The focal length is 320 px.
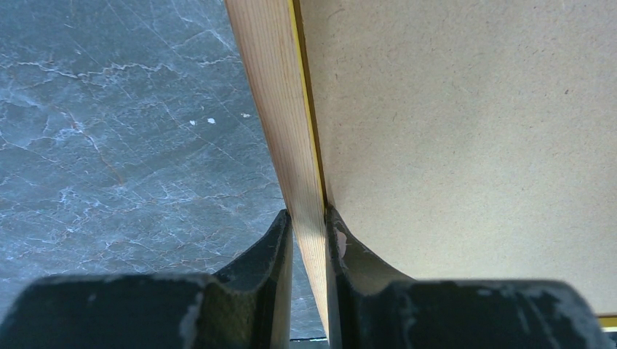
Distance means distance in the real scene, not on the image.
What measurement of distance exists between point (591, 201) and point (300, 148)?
0.151 meters

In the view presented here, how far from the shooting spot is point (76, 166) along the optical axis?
0.137m

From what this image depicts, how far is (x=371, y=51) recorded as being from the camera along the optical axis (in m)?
0.098

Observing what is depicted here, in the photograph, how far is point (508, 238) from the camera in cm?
17.9

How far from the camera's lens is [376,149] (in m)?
0.128

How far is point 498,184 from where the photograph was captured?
0.477 feet

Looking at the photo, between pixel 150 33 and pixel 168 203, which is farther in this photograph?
pixel 168 203

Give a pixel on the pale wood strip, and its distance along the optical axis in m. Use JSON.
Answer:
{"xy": [281, 108], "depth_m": 0.103}

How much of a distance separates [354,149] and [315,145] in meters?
0.016

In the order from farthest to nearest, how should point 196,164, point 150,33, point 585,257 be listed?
1. point 585,257
2. point 196,164
3. point 150,33

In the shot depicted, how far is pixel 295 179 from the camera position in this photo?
0.417 feet

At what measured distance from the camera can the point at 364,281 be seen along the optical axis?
0.069m

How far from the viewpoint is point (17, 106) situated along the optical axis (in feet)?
0.373

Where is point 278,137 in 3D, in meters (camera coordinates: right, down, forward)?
(-0.012, -0.014, 0.111)

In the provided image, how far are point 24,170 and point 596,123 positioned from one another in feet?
0.785

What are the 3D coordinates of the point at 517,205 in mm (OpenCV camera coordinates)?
(103, 15, 157)

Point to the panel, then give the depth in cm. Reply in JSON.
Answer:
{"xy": [466, 131], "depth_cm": 12.2}

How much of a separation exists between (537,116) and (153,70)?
0.139m

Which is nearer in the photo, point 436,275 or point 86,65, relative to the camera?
point 86,65
